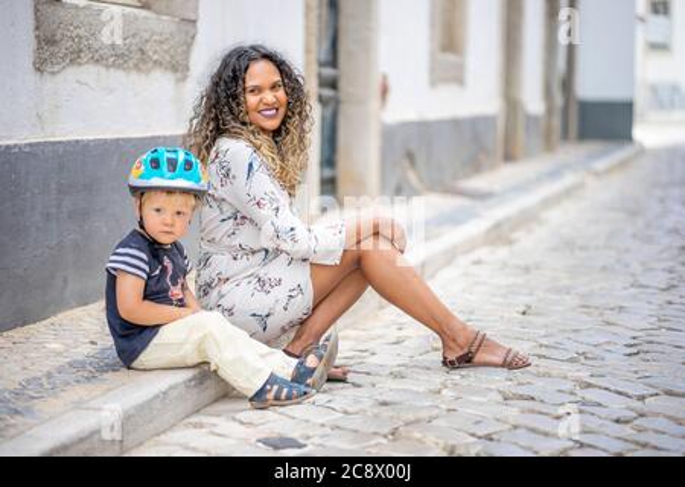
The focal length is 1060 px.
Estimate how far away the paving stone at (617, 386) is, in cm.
421.9
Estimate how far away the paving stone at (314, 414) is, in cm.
385.4
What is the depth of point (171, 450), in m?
3.457
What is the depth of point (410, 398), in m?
4.070
